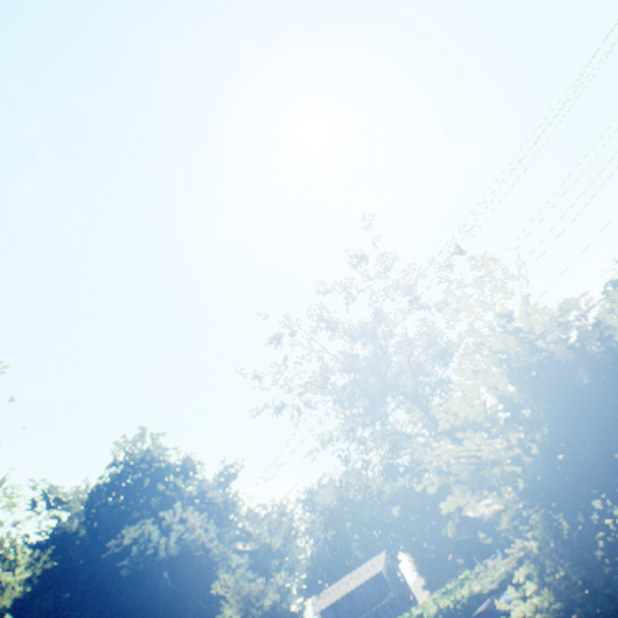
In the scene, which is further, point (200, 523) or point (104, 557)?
point (200, 523)

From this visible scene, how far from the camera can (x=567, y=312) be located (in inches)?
175

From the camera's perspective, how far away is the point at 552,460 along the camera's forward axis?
159 inches

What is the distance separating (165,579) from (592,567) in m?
38.8

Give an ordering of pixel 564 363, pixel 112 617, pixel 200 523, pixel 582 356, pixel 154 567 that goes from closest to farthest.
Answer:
pixel 582 356, pixel 564 363, pixel 112 617, pixel 154 567, pixel 200 523

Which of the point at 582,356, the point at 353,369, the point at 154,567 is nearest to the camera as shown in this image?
the point at 582,356

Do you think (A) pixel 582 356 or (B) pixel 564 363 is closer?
(A) pixel 582 356

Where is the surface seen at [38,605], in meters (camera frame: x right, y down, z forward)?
(-16.20, 18.18, 35.19)

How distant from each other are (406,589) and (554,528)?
8269cm

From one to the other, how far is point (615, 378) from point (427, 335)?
30.6m

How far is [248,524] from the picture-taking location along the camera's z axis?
5126cm

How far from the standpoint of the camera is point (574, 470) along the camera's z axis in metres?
3.71

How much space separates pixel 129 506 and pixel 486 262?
51.8 meters

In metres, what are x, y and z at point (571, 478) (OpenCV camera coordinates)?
(2.03, 1.30, 3.85)

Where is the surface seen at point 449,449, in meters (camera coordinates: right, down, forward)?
(1.30, 1.26, 4.66)

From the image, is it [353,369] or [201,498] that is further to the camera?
[201,498]

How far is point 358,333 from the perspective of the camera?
30.6 m

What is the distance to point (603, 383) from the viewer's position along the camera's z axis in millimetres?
3679

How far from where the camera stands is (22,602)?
35461mm

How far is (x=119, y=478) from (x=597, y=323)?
5087 cm

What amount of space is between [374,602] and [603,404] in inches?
2993

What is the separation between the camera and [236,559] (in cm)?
4244

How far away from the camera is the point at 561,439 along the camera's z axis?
3.87m
